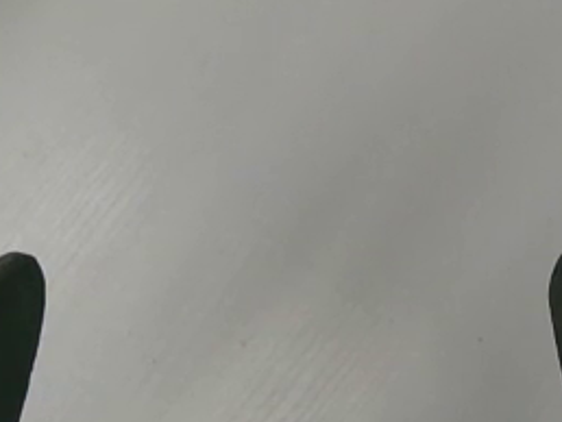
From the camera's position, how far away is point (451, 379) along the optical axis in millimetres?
326

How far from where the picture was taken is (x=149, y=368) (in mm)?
353

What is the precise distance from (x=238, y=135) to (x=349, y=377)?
0.374 feet

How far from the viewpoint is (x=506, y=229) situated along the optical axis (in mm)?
337

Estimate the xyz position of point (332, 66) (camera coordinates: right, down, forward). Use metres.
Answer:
(0.023, -0.064, 0.372)

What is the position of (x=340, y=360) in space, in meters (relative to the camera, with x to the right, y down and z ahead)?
(0.024, 0.058, 0.337)

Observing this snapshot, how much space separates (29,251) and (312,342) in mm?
133

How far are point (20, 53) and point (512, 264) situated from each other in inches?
9.77

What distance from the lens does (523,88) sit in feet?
1.151

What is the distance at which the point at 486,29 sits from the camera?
361 millimetres

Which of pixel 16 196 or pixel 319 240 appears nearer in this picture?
pixel 319 240

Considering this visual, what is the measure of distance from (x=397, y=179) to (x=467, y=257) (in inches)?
1.70

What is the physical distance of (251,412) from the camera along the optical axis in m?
0.339

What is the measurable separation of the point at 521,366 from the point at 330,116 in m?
0.129

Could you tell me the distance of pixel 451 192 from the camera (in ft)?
1.133

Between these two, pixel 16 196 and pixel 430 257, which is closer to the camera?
pixel 430 257

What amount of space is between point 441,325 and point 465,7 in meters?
0.139

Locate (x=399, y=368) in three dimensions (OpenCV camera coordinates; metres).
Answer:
(0.046, 0.061, 0.331)

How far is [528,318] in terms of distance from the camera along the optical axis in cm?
32.6

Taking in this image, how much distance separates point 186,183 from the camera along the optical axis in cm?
37.2
